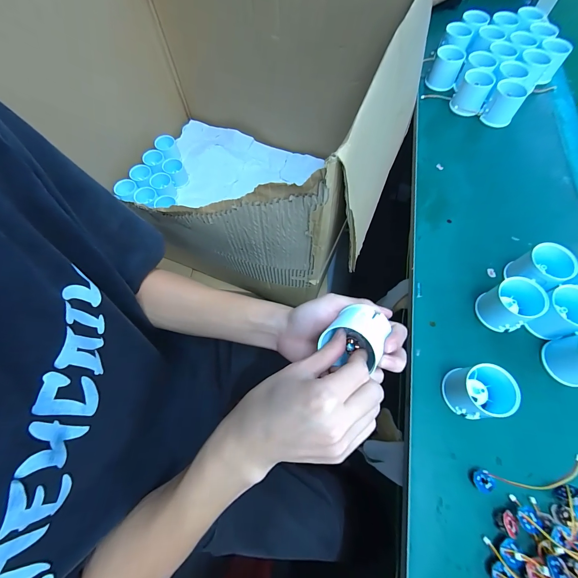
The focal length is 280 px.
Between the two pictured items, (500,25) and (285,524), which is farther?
(500,25)

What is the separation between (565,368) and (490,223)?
0.22m

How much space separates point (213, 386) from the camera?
1.555ft

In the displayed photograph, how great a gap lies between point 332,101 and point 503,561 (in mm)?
828

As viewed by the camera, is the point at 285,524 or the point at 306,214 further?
the point at 285,524

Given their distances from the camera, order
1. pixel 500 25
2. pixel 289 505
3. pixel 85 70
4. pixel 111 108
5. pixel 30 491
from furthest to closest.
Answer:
pixel 111 108, pixel 85 70, pixel 500 25, pixel 289 505, pixel 30 491

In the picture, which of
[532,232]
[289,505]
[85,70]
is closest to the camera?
[532,232]

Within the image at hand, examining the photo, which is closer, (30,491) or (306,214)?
(30,491)

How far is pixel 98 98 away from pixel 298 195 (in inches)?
31.70

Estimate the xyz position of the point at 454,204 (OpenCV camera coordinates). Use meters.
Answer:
(0.260, -0.133, 0.446)

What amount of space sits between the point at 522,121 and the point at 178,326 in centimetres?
68.6

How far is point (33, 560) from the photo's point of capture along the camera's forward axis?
0.655ft

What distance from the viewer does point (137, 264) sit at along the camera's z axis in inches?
12.76

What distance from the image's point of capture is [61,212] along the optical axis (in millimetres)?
225

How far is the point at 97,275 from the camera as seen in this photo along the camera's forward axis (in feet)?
0.87

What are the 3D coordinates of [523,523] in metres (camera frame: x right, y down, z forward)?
(0.224, 0.224, 0.271)

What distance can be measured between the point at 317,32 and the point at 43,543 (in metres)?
0.80

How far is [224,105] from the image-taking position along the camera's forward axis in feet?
2.55

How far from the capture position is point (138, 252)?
31.8 centimetres

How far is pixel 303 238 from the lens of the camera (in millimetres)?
392

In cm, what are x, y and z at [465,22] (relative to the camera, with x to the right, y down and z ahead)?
(35.3, -53.2, 56.7)

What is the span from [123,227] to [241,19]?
56.1 centimetres

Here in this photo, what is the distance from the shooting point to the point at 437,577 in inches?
10.63
